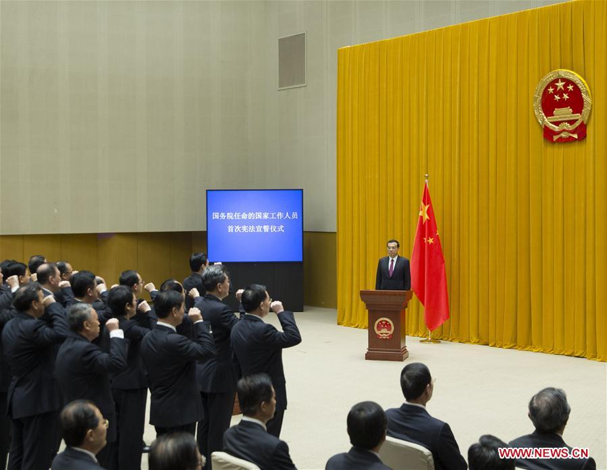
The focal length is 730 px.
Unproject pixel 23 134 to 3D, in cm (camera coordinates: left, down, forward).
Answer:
(451, -163, 1177)

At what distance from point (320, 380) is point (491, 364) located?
2158mm

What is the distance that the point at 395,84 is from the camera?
440 inches

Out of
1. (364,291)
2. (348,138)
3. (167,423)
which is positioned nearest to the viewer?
(167,423)

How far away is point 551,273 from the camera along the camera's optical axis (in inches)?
366

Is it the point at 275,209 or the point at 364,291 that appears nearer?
the point at 364,291

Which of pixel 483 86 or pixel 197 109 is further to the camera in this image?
pixel 197 109

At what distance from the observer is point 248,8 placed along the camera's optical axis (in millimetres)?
13781

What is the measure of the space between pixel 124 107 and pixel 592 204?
7776 mm

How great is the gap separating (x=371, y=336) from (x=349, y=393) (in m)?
1.70

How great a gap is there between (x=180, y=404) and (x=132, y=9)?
32.2 feet

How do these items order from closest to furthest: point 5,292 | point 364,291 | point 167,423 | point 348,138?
point 167,423, point 5,292, point 364,291, point 348,138

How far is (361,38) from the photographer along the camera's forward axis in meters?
12.4

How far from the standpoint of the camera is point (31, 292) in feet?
14.9

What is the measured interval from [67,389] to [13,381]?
741mm

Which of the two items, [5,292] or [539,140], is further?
[539,140]

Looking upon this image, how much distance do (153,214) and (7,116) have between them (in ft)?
9.41

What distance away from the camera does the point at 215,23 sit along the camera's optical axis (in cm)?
1342

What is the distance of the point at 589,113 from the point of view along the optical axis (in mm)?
8961

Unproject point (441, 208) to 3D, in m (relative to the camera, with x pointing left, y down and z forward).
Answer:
(-1.99, -0.38, 10.53)

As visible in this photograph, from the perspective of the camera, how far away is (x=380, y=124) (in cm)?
1136

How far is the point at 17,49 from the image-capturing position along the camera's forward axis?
11.7 m

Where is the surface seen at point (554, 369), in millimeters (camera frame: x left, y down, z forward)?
(-2881, 1537, 8383)
